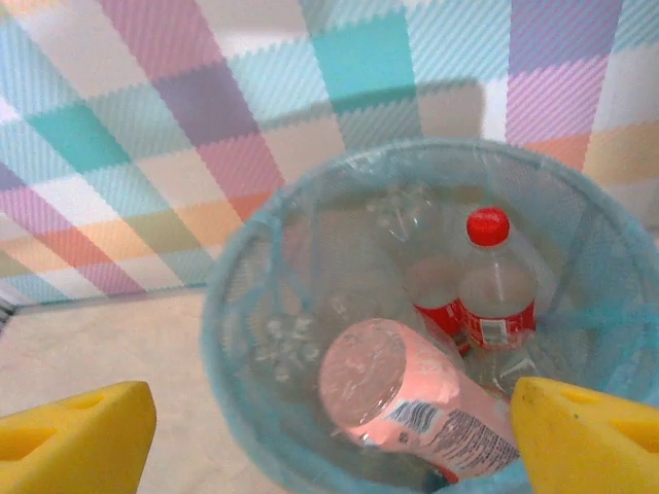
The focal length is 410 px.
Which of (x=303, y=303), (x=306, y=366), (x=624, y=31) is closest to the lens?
(x=306, y=366)

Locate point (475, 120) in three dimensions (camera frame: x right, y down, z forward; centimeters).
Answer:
(16.1, -13.7, 43.1)

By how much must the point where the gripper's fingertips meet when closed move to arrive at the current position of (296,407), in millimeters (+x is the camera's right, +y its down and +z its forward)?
(-19, 62, 154)

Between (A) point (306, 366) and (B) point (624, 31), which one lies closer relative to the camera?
(A) point (306, 366)

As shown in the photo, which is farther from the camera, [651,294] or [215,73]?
[215,73]

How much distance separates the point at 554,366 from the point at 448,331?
0.350 feet

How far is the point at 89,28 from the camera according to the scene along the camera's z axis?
378 mm

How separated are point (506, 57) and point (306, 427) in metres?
0.365

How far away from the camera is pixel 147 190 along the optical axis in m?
0.542

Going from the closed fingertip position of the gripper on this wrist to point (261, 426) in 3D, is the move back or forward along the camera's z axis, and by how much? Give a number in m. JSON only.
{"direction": "forward", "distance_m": 0.129}

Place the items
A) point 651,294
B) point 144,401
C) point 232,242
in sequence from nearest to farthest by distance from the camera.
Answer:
1. point 144,401
2. point 651,294
3. point 232,242

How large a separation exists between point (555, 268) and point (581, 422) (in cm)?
25.2

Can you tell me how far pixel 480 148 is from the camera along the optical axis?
305 millimetres

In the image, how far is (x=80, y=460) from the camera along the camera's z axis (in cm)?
6.7

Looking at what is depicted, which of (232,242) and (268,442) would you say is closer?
(268,442)

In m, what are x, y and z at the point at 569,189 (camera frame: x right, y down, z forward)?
(0.160, -0.038, 0.262)

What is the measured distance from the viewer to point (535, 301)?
0.329 m

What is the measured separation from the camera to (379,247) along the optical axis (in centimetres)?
38.0

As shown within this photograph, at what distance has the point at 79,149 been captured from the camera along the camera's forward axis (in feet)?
1.621

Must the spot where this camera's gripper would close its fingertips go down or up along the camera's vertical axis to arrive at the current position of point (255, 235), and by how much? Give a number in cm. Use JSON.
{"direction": "up", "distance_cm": 4.5}

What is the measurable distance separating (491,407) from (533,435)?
169 millimetres

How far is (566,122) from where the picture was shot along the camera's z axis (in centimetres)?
42.6

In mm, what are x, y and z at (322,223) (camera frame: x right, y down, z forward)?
(-2, -21, 348)

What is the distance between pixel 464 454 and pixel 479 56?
339mm

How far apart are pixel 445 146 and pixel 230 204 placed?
326mm

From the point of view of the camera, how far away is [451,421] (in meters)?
0.208

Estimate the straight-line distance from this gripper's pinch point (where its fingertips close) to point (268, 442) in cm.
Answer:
14.1
